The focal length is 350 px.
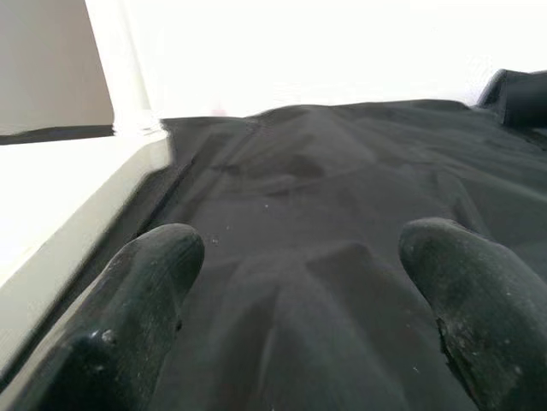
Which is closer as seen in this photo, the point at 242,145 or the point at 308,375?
the point at 308,375

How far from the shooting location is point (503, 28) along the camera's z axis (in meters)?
0.487

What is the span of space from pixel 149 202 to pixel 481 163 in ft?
1.093

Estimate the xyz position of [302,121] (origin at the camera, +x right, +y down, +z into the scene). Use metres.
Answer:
(0.041, -0.120, 0.508)

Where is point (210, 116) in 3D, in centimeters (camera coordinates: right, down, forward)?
(-10.7, -14.4, 58.1)

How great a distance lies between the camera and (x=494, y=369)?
6.5 centimetres

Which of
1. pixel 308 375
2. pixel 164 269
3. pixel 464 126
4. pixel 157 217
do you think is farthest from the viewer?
pixel 464 126

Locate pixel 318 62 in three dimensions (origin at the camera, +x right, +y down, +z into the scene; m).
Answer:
(0.069, -0.218, 0.537)

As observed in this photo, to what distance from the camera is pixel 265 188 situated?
342 millimetres

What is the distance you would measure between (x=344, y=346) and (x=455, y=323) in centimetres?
10.3

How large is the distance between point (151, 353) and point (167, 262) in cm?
1.9

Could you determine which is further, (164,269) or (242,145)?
(242,145)

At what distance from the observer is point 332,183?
33.2 centimetres

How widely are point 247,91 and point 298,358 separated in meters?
0.482

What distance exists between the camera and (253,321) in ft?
0.611

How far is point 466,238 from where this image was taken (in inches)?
3.07

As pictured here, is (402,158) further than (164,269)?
Yes

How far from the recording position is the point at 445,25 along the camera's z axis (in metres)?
0.496

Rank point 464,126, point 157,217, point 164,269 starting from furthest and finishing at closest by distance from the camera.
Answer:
point 464,126
point 157,217
point 164,269

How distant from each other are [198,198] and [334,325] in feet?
0.672

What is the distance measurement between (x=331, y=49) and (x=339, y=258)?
15.84 inches

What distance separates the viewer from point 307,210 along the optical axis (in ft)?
0.974

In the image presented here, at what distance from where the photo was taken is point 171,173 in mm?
402
